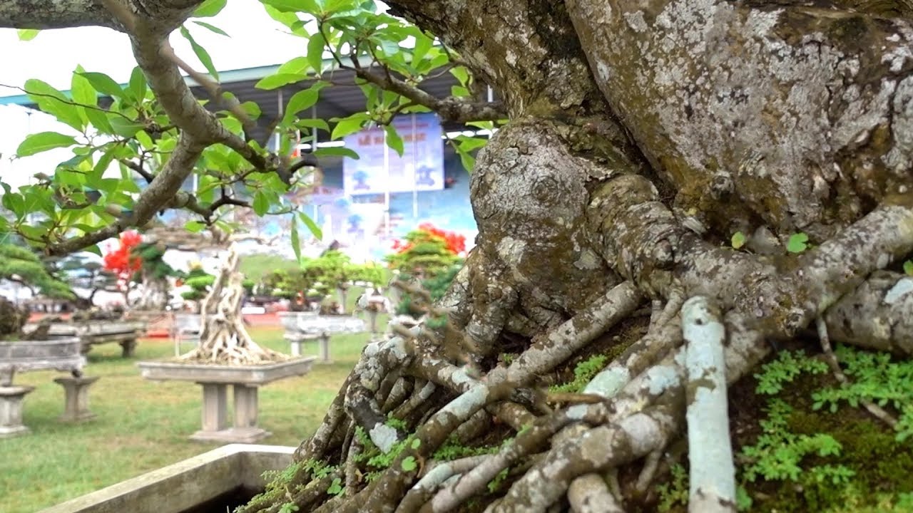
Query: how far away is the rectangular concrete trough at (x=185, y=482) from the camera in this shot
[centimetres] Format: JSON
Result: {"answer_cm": 162.6}
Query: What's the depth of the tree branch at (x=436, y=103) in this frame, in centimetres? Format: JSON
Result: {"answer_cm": 150.1}
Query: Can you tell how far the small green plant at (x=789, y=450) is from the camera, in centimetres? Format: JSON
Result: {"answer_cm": 94.4}
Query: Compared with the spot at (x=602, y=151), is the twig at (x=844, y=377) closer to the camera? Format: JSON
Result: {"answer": true}
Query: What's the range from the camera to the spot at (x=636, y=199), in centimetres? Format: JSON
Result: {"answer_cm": 113.0}
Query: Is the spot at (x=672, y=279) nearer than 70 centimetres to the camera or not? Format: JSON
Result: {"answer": false}
